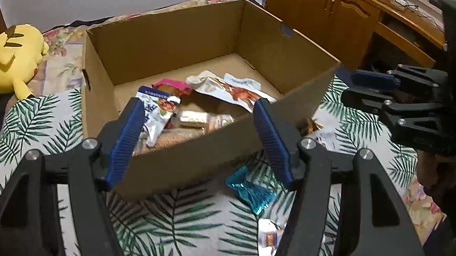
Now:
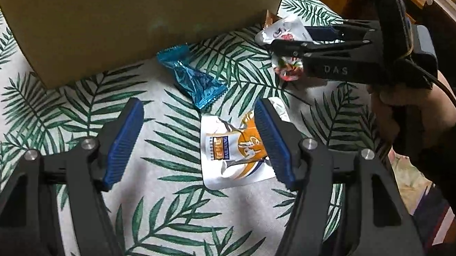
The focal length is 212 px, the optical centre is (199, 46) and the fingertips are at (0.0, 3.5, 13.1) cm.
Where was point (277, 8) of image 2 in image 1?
[315, 113]
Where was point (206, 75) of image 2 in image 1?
[260, 187]
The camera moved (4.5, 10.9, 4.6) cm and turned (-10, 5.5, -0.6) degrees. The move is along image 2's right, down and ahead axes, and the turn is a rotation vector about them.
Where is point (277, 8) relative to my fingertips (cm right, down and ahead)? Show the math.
Same point in image 1: (315, 113)
Lens distortion: too large to triangulate
Estimated depth ≈ 27.8 cm
Right of the camera ≈ 10.8 cm
Down from the camera ≈ -5.4 cm
From the fingertips = (right, down, depth) − fingertips = (10.8, -5.4, 27.8) − (0.0, 3.5, 13.1) = (10.8, -8.9, 14.7) cm
Would closing now pinch that exact spot? no
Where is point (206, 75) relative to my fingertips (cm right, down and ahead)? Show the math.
Same point in image 1: (260, 187)
Lens distortion: too large to triangulate
Estimated depth ≈ 19.6 cm
Right of the camera = (x − centre x) × depth ÷ focal length = (206 − 199) × 19.6 ÷ 212 = 0.6 cm
Down from the camera = (y − centre y) × depth ÷ focal length = (75 − 46) × 19.6 ÷ 212 = 2.7 cm
From the fingertips = (right, down, depth) − fingertips = (0.6, 2.7, 19.6) − (0.0, 3.5, 13.1) = (0.6, -0.8, 6.5) cm
Would closing now pinch that exact spot? no
